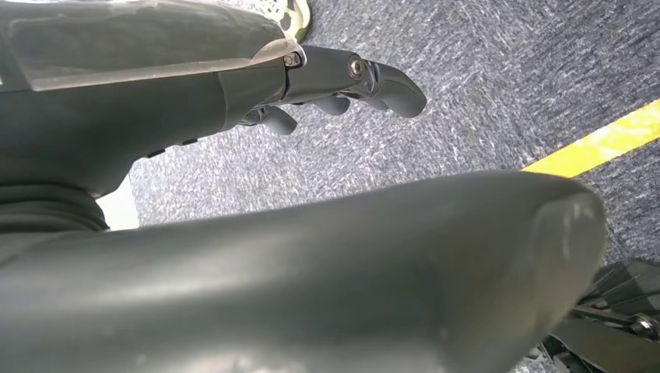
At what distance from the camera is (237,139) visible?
1.03 meters

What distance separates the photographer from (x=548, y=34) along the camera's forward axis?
51.4 centimetres

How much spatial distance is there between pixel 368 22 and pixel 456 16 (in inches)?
7.64

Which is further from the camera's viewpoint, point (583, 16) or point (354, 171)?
point (354, 171)

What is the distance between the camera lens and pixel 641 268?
1.426 ft

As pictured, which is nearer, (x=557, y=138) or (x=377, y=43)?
(x=557, y=138)

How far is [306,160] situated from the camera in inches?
33.30

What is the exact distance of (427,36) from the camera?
638 millimetres

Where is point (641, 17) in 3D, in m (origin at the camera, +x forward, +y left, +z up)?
(0.448, -0.417, 0.230)

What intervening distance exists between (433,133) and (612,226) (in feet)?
1.00

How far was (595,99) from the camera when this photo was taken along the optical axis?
18.82 inches

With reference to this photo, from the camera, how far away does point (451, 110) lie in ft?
2.01

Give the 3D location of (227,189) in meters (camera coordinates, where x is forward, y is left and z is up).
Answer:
(1.070, 0.325, -0.003)

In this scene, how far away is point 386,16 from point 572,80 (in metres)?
0.37

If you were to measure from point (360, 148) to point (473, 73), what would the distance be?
0.27m

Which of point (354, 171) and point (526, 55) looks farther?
point (354, 171)

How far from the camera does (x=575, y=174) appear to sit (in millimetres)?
495

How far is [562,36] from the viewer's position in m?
0.50

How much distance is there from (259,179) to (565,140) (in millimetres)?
726

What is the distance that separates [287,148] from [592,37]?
64.8cm

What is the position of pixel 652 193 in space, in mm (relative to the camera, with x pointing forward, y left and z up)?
(441, -427, -6)
